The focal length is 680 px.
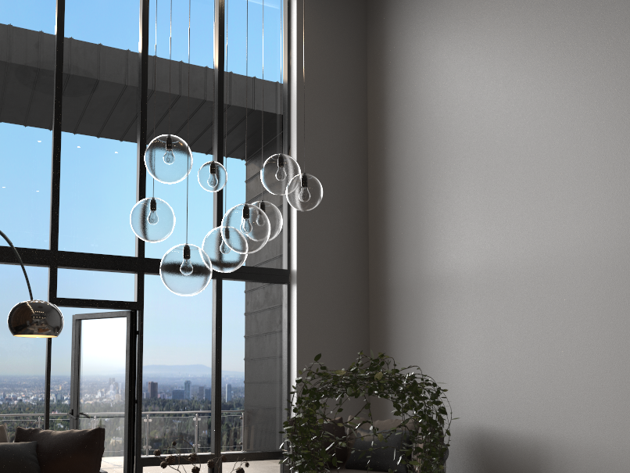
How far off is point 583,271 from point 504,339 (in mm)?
995

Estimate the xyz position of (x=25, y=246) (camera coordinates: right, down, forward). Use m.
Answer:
(-2.83, 0.10, 6.66)

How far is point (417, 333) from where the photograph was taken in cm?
718

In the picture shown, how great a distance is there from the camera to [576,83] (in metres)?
5.71

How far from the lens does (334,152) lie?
8.24m

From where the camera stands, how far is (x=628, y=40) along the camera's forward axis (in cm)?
533

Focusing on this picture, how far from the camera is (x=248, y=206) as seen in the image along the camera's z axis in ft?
10.7

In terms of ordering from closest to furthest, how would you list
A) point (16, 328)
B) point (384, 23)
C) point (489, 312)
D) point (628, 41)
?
point (16, 328) → point (628, 41) → point (489, 312) → point (384, 23)

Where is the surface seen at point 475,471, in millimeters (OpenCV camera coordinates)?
(1489, 2157, 6136)

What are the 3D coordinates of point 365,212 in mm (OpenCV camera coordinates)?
(599, -277, 8286)

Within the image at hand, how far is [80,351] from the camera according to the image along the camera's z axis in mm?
7263

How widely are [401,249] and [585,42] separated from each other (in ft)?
9.15

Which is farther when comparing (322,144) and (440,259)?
(322,144)

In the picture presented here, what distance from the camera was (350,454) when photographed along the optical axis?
6381 mm

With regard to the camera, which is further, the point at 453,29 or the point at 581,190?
the point at 453,29

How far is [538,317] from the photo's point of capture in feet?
18.8

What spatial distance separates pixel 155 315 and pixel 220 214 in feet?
4.32

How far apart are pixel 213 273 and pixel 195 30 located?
108 inches

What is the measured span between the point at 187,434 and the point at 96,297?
1.72 m

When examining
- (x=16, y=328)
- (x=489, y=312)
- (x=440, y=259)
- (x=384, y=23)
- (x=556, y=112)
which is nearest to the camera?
(x=16, y=328)

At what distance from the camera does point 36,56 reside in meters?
7.10

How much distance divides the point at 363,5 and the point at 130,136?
3.40 meters
